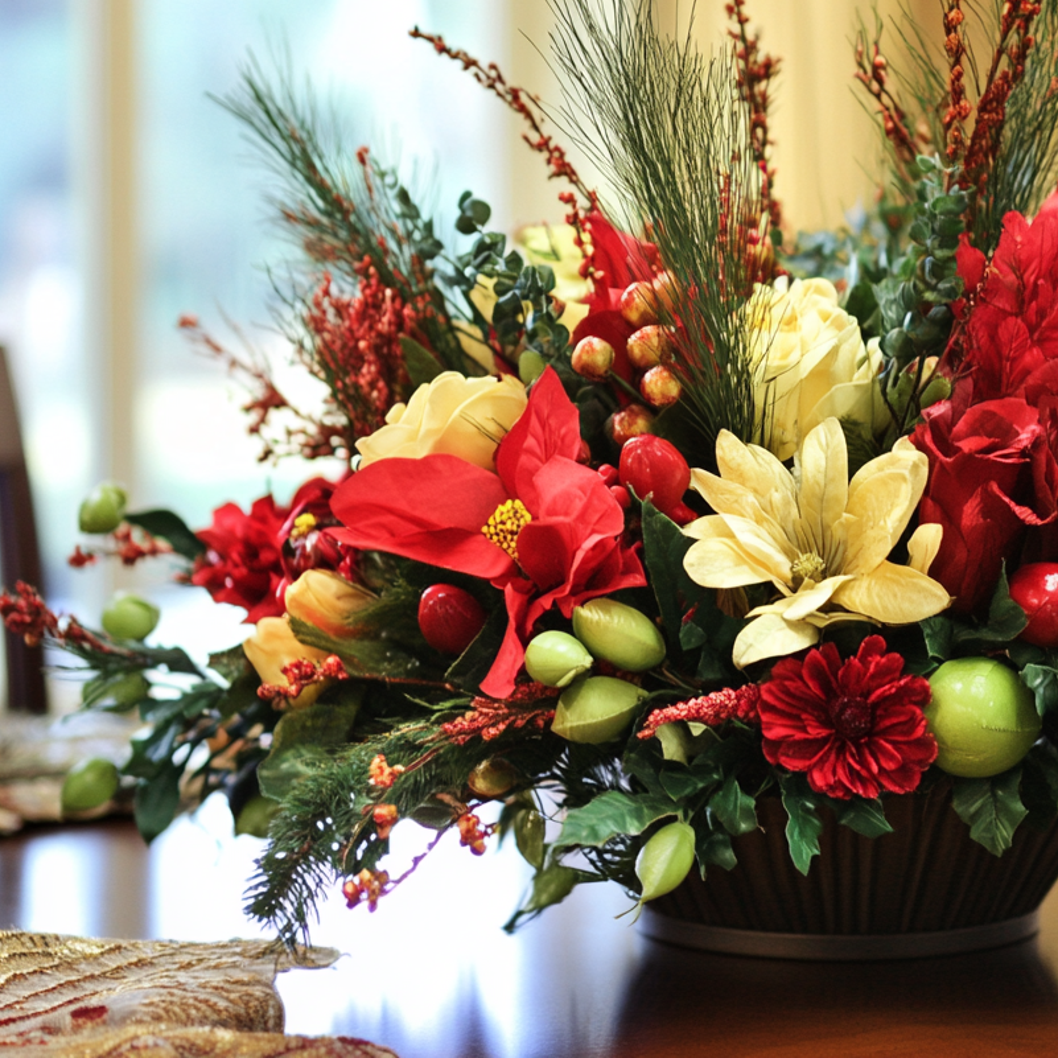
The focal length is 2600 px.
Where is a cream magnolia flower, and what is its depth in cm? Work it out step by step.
Position in the image: (814, 538)
Opposite edges: (686, 529), (935, 548)
Size in the image = sqrt((935 - 686)**2 + (548 - 529)**2) = 250 px
Actual size ~ 11.0 cm
Distance = focal length * actual size / size in the image = 2600 * 11.0 / 250 = 114.4 cm
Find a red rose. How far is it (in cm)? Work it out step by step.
Position in the image: (984, 488)
Opposite edges: (972, 609), (991, 399)
Size in the image = sqrt((991 - 972)**2 + (609 - 399)**2) = 211 px
Actual size ~ 9.3 cm
Distance = focal length * actual size / size in the image = 2600 * 9.3 / 211 = 114.6 cm
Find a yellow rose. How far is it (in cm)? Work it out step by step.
Position in the image: (811, 363)
Opposite edges: (783, 276), (828, 416)
Size in the image = sqrt((828 - 783)**2 + (416 - 276)**2) = 147 px
Actual size ~ 6.8 cm
Distance = focal length * actual size / size in the image = 2600 * 6.8 / 147 = 120.3 cm
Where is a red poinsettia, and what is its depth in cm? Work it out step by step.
Position in the image: (501, 523)
Opposite edges: (337, 492), (635, 551)
Size in the image = sqrt((635 - 337)**2 + (551 - 492)**2) = 304 px
Actual size ~ 13.6 cm
Distance = focal length * actual size / size in the image = 2600 * 13.6 / 304 = 116.3 cm
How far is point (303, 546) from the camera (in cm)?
127.7
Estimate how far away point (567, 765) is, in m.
1.184
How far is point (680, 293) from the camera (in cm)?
118.1
